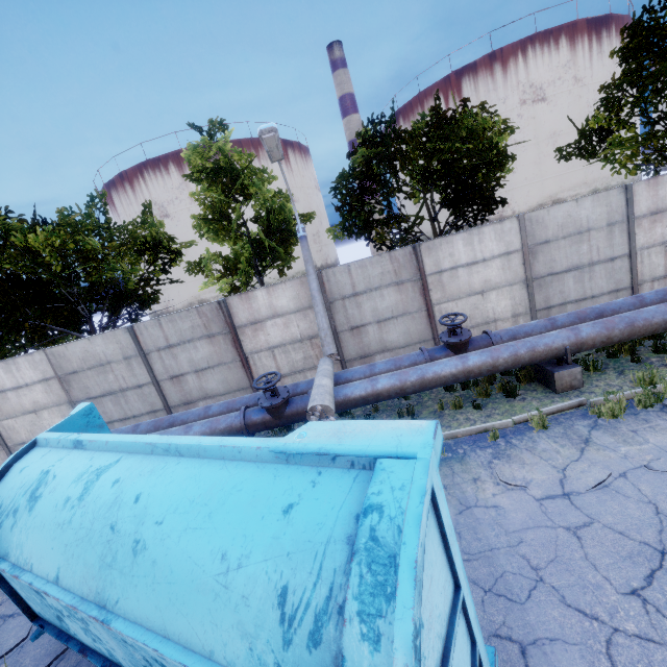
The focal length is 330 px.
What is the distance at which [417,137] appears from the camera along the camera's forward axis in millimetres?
11602

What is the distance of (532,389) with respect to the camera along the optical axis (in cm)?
766

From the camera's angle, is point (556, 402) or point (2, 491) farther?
point (556, 402)

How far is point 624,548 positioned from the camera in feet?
12.9

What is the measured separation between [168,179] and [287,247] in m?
66.6

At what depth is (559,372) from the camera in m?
7.09

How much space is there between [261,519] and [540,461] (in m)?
5.17

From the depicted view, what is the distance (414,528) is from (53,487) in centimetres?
414

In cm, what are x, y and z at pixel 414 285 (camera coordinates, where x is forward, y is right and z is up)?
(969, 235, 141)

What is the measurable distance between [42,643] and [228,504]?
16.9 feet

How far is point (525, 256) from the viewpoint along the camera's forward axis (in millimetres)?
9383

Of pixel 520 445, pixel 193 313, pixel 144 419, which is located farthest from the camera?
pixel 144 419

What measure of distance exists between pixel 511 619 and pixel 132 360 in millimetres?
10663

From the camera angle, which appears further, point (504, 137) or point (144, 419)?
point (504, 137)

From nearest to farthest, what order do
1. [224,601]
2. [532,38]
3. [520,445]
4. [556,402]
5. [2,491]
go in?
1. [224,601]
2. [2,491]
3. [520,445]
4. [556,402]
5. [532,38]

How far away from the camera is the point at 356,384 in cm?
742

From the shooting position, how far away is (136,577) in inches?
101

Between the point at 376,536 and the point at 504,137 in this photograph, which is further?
the point at 504,137

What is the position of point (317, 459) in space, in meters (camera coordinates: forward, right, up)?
(2.54, -0.12, -0.96)

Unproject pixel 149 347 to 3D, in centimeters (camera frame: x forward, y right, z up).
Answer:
(1009, -556, -43)

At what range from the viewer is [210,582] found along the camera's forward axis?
2.24 metres

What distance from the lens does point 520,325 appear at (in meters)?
8.06

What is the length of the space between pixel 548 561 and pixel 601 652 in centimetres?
93
